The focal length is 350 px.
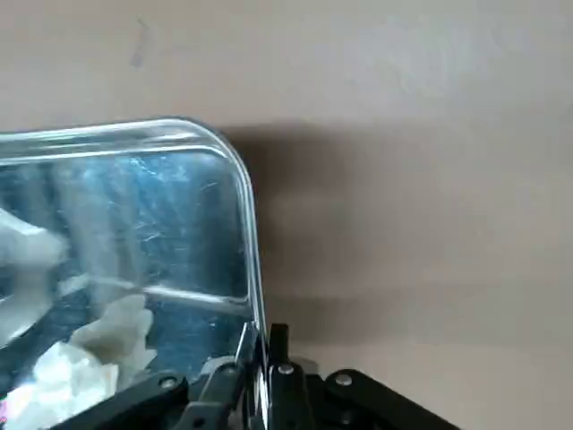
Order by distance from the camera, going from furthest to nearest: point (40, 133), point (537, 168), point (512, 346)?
point (512, 346), point (537, 168), point (40, 133)

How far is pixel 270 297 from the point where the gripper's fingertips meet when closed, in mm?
32

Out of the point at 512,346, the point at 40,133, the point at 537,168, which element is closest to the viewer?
the point at 40,133

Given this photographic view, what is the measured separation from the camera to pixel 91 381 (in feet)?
0.47

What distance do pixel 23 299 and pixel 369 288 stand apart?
0.524ft

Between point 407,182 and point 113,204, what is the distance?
12.9 cm

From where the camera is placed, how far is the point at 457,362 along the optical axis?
0.18 metres

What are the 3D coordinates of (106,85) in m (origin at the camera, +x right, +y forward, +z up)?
(-0.087, 0.165, 0.063)

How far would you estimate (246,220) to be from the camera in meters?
0.14

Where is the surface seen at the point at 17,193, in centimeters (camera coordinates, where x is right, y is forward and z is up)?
(-11.2, 14.2, 1.0)

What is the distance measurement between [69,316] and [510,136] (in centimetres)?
20.8

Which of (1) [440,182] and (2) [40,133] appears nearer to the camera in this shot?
(2) [40,133]

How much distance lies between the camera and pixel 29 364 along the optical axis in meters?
0.15

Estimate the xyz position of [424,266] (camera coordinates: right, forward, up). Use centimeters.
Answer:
(6.7, 16.9, -2.4)

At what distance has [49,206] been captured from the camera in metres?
0.14

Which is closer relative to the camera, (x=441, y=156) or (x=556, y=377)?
(x=441, y=156)

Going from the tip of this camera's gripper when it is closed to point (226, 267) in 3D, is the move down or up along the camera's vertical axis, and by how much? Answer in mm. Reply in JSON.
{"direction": "up", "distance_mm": 33}

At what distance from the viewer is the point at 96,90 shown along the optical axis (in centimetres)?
16.6

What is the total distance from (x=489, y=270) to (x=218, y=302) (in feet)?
0.42

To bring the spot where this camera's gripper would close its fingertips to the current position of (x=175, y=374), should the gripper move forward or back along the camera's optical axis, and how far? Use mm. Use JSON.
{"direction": "back", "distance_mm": 47}

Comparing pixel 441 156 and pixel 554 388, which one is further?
pixel 554 388

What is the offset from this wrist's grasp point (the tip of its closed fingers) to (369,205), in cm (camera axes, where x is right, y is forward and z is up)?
(4.7, 0.9, 6.0)

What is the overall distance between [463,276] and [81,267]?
0.578 feet

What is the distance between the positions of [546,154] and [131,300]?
0.19 metres

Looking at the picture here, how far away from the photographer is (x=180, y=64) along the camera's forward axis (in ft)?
0.52

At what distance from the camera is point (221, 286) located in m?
0.15

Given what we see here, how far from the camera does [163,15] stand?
15.2 cm
